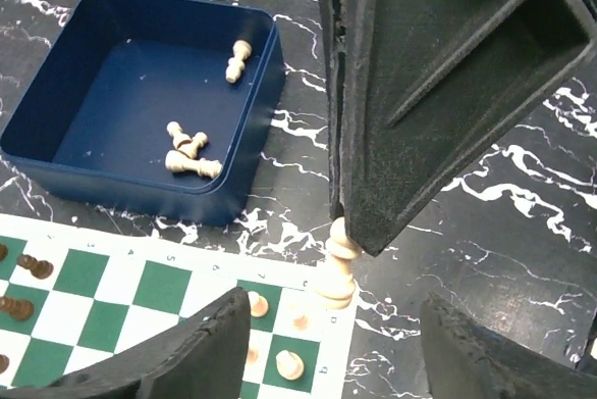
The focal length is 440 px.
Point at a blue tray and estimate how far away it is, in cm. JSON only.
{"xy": [130, 77], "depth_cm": 42.6}
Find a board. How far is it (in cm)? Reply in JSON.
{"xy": [127, 284], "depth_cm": 34.6}
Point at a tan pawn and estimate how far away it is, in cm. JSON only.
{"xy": [289, 362], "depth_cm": 30.0}
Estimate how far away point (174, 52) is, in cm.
43.7
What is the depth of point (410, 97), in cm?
11.2
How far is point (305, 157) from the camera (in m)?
0.39
